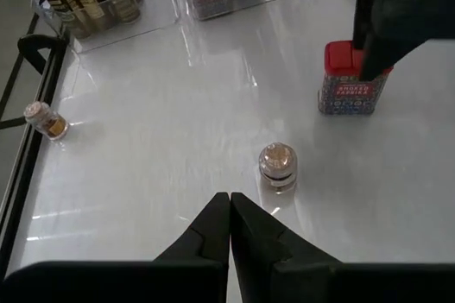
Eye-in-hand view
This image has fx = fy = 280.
which nearer the red boxy tin vs the small jar at [47, 121] - the red boxy tin
object width the small jar at [47, 121] - 3.8 cm
dist the red boxy tin at [348, 95] to the small jar at [47, 121] - 42.4 cm
